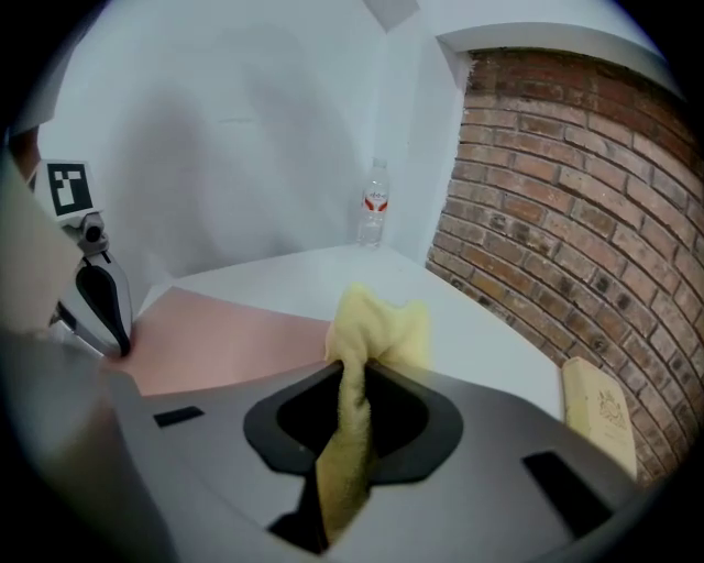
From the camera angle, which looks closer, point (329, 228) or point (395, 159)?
point (395, 159)

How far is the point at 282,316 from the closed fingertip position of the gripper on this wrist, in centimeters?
8.2

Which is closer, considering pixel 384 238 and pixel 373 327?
pixel 373 327

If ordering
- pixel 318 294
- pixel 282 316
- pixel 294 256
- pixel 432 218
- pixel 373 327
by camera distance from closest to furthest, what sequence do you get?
pixel 373 327, pixel 282 316, pixel 318 294, pixel 294 256, pixel 432 218

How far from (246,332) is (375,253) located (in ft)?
1.15

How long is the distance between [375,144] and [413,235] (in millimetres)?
305

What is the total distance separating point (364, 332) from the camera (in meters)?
0.11

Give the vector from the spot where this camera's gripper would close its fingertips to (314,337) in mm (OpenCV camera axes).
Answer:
(-31, -5, 32)

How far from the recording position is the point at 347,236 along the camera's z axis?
21.67 inches

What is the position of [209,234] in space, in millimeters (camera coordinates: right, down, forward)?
(-367, -117, 328)

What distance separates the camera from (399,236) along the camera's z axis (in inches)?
19.61

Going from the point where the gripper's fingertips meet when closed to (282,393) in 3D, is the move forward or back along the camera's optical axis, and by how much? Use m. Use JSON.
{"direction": "back", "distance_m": 0.044}

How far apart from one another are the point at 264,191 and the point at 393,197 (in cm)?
33.0

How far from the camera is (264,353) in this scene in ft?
0.39

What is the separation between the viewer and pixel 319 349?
0.13 metres

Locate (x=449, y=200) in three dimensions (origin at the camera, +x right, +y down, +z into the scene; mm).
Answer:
(296, -261, 469)

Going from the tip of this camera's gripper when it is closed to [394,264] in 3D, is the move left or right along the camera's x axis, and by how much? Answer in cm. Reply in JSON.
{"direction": "right", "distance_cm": 9.5}

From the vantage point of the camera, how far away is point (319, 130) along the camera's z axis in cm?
33.3

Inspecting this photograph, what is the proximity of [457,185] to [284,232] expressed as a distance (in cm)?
53.8

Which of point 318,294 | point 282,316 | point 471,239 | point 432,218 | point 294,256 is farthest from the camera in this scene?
point 432,218

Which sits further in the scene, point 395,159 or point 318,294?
point 395,159

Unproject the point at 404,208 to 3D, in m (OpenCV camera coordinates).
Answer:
(0.134, -0.210, 0.447)

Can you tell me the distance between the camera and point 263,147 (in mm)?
296

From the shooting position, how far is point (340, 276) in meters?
0.32

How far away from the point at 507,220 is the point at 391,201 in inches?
12.75

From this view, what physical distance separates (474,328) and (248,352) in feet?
1.01

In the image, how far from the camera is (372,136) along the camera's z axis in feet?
1.31
